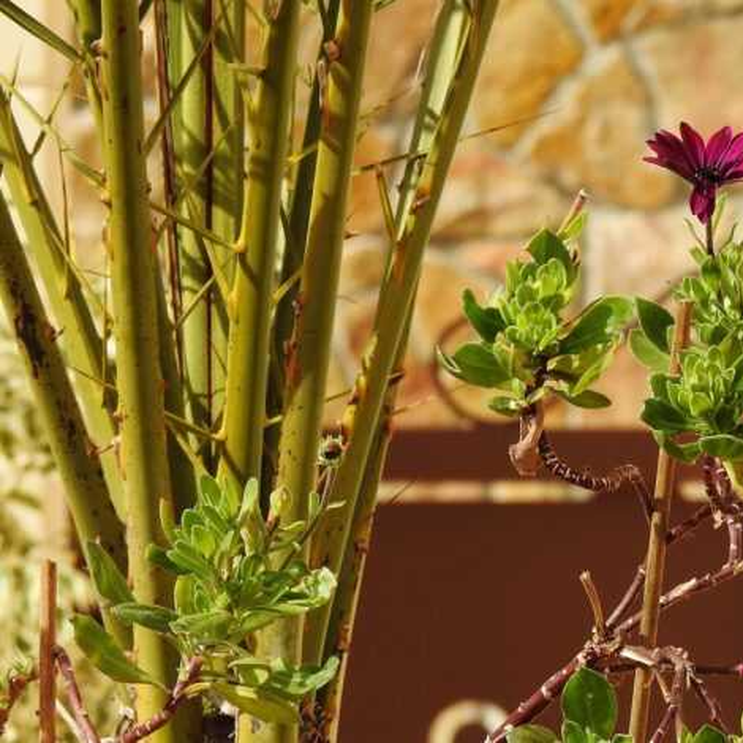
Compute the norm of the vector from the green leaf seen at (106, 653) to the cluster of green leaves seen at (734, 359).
11.0 inches
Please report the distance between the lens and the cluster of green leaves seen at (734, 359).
40.4 inches
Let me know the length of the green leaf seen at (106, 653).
1.8 inches
